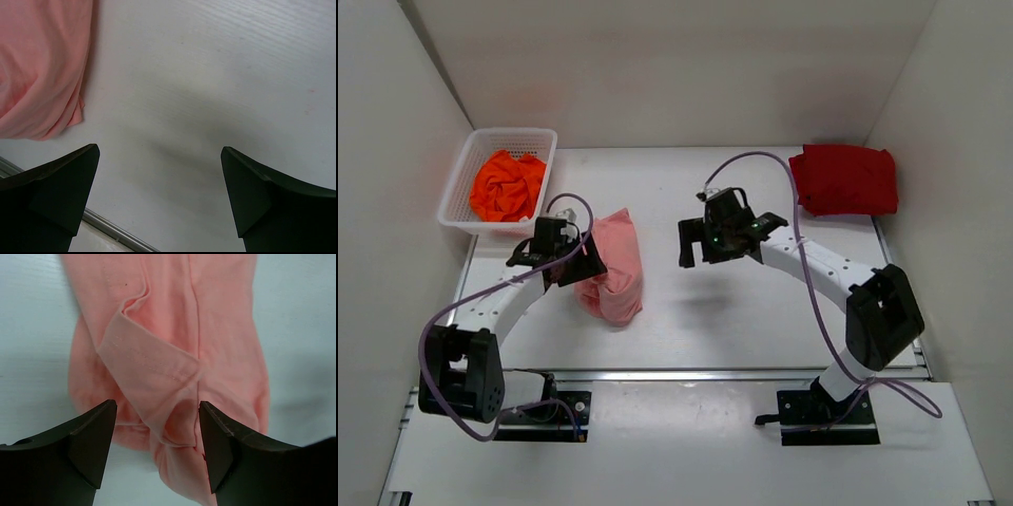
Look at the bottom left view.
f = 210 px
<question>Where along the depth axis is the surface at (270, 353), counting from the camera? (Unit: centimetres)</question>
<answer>26 centimetres</answer>
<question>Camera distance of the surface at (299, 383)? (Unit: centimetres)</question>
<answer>30 centimetres</answer>
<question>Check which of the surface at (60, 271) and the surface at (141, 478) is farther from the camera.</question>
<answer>The surface at (141, 478)</answer>
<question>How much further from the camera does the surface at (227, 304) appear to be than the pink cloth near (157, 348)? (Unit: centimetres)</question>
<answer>4 centimetres</answer>
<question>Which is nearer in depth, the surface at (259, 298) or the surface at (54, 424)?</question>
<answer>The surface at (54, 424)</answer>
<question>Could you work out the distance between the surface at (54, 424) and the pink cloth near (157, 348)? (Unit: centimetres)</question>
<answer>12 centimetres</answer>
